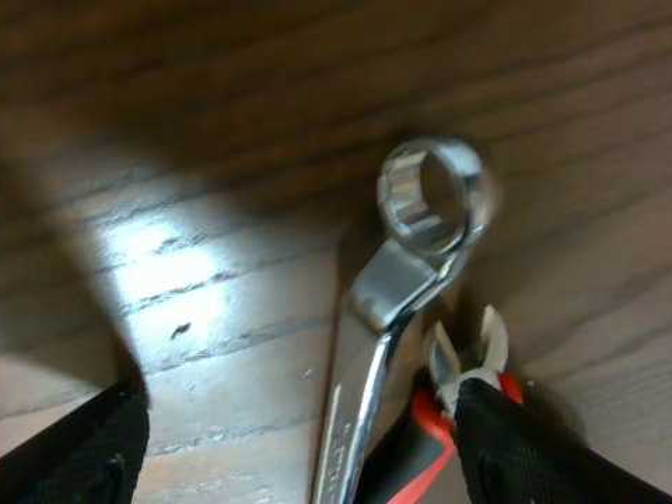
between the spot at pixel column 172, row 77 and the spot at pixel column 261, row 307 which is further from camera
The spot at pixel column 261, row 307.
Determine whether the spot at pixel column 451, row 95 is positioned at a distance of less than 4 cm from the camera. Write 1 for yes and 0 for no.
0
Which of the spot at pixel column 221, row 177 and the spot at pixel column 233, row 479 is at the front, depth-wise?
The spot at pixel column 221, row 177.
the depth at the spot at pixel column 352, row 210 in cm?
8.2 cm.
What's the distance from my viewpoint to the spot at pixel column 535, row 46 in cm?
7.5 cm.
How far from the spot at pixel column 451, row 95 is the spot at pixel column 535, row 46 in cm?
1.5 cm.
